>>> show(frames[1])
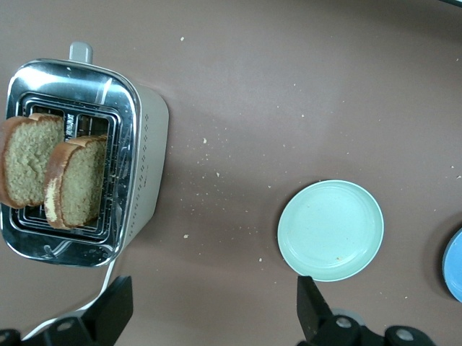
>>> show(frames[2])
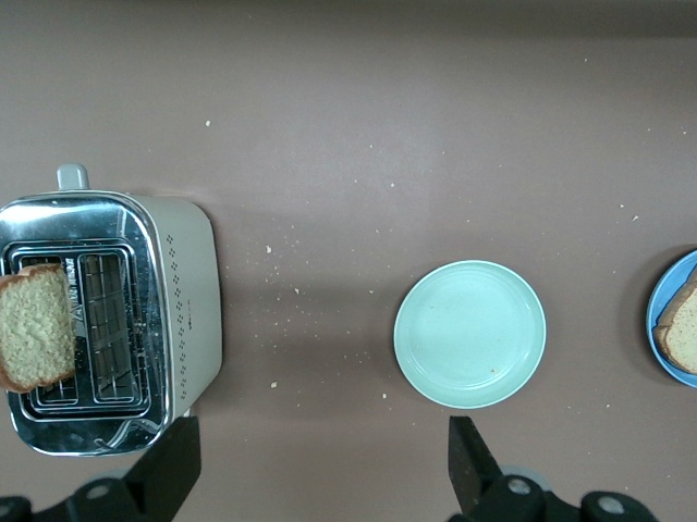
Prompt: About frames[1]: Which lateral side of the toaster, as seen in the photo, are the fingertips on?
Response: right

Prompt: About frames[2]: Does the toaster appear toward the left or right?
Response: left

